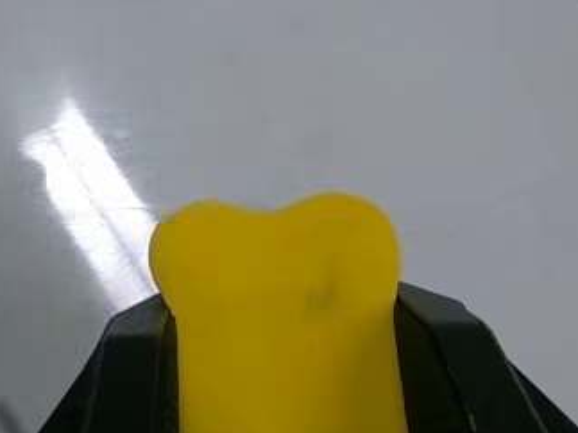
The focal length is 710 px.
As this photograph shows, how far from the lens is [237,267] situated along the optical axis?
9.3 centimetres

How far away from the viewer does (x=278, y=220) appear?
0.10 metres

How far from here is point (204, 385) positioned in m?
0.08

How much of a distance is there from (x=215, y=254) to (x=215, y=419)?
0.074 ft

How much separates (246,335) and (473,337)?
0.03 meters

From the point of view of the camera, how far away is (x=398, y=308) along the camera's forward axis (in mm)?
90

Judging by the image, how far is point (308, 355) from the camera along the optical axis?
0.09 m

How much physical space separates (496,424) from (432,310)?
0.02 meters

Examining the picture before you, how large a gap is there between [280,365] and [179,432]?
0.047ft

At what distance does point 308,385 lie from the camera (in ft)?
0.28

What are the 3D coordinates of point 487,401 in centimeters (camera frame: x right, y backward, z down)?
(1.9, -6.9, 1.8)

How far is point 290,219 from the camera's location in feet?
0.32

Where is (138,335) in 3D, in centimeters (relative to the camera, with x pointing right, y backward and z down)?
(-1.7, -8.0, 1.4)

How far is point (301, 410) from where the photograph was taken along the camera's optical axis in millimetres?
82

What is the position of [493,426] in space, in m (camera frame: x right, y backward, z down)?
(0.019, -0.066, 0.019)

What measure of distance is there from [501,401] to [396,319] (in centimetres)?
2.1

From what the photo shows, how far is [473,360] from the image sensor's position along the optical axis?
2.96 inches
